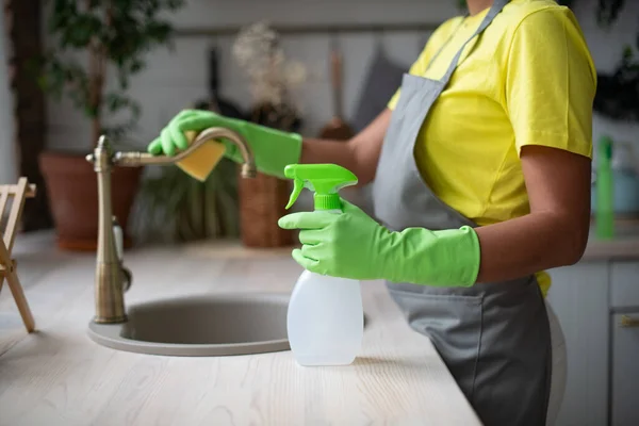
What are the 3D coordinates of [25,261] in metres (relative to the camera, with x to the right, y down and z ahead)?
(-0.73, 0.12, 2.01)

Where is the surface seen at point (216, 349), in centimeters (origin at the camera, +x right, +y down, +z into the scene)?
(-14, 19, 112)

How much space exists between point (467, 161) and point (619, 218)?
4.66 ft

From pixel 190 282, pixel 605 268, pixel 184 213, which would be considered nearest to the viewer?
pixel 190 282

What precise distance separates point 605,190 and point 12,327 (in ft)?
5.28

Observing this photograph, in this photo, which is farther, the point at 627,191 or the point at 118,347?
the point at 627,191

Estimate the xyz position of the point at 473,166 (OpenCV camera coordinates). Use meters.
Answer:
(0.23, -0.07, 1.23)

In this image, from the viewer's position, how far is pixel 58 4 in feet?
7.22

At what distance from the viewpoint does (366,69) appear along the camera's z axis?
2.60 m

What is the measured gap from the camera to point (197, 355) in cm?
112

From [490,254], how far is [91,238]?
1.44 meters

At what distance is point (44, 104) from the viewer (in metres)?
2.56

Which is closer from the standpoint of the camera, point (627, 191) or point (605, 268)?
point (605, 268)

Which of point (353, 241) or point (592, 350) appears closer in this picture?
point (353, 241)

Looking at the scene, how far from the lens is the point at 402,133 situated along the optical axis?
4.36 feet

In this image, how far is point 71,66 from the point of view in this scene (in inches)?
91.1

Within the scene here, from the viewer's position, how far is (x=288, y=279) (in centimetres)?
178

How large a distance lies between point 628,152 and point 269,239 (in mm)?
1181

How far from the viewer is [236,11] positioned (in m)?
2.56

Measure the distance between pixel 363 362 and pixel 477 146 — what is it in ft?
1.24

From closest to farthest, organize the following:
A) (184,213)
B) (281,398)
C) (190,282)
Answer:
1. (281,398)
2. (190,282)
3. (184,213)

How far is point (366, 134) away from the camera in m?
1.61

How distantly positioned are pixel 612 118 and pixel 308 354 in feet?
6.07
